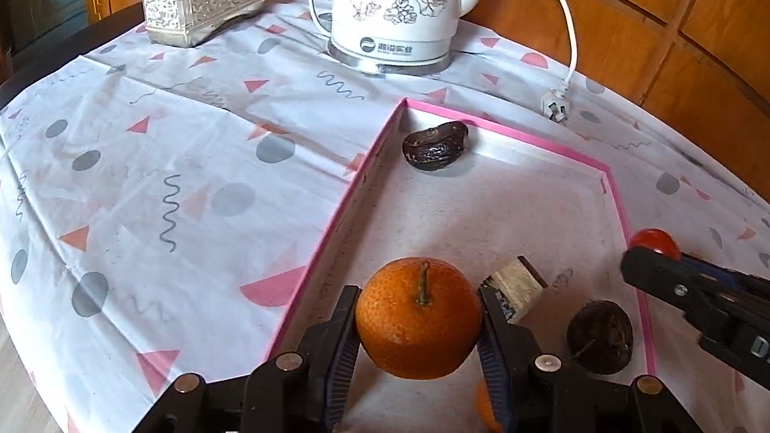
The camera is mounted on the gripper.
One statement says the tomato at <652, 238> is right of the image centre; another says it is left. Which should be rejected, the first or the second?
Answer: The second
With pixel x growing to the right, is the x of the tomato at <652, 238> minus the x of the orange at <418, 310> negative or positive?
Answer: Positive
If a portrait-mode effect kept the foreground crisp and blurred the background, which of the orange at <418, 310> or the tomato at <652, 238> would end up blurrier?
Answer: The tomato
